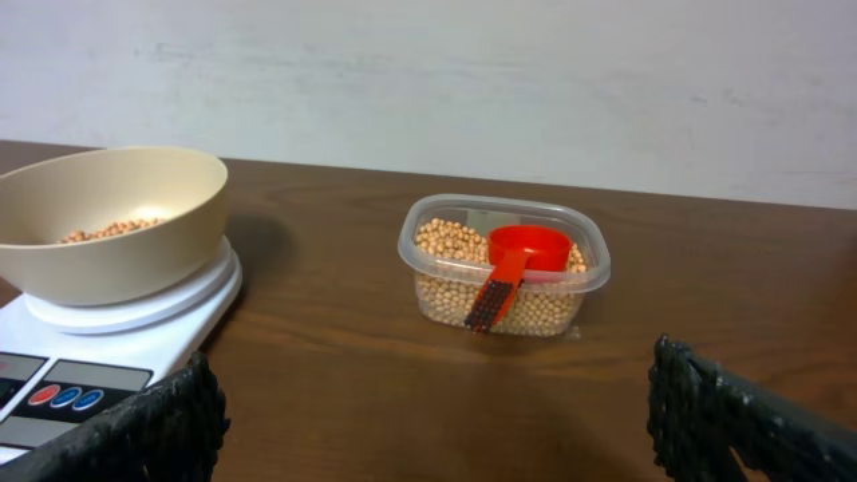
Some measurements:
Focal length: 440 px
With the gripper as reference, the white scale at [87, 354] sits to the left.
Horizontally, the bowl at [78, 192] is offset from the gripper to the left.
Measured along the approach axis, the fingertips are short of the bowl at [78, 192] by 27.0 cm.
